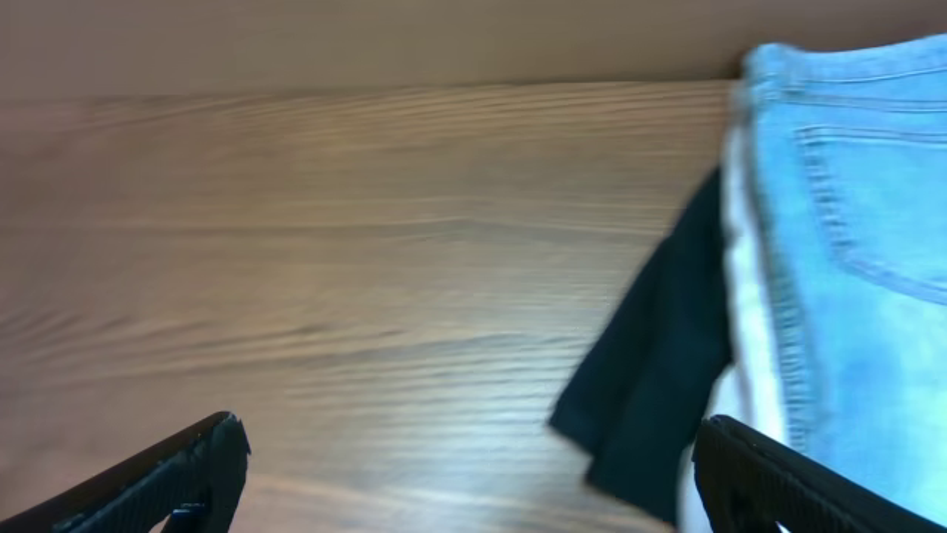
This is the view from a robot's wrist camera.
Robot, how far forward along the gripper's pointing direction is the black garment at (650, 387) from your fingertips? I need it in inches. approx. 7.9 inches
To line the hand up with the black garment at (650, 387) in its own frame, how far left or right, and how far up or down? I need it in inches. right 5.0 inches; down 5.8 inches
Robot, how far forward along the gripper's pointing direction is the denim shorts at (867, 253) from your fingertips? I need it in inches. approx. 8.1 inches
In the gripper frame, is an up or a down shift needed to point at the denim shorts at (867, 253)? down
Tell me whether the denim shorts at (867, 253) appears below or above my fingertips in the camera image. above
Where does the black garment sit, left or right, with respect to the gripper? right
